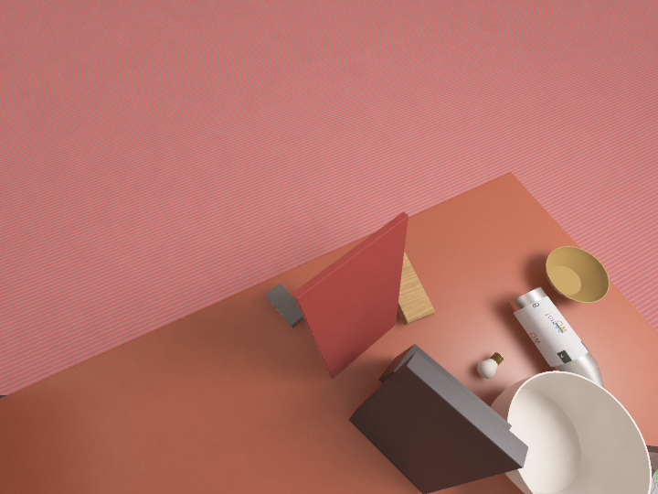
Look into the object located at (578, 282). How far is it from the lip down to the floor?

around 3 cm

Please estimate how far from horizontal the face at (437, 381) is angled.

around 22°

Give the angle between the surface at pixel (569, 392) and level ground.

around 79°

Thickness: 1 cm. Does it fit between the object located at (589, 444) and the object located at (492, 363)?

yes

